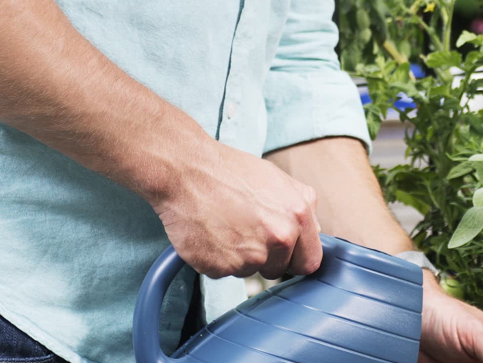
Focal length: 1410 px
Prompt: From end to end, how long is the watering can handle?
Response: around 15.2 cm

